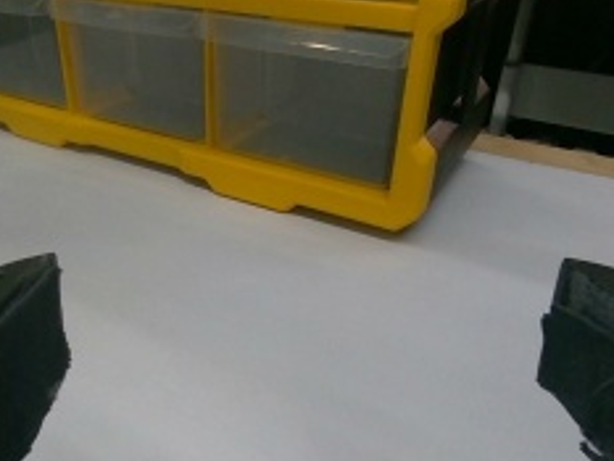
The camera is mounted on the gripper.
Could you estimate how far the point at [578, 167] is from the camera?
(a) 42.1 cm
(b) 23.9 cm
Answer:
a
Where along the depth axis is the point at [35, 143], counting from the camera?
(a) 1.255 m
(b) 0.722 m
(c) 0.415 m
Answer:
c
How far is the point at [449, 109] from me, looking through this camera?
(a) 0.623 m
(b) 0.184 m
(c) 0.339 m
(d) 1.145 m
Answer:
c
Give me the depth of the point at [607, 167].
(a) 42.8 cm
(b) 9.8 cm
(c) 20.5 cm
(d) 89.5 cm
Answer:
a
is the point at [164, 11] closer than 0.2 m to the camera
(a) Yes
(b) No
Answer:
b
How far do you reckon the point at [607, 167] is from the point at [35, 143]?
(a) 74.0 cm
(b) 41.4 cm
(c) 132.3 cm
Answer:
b
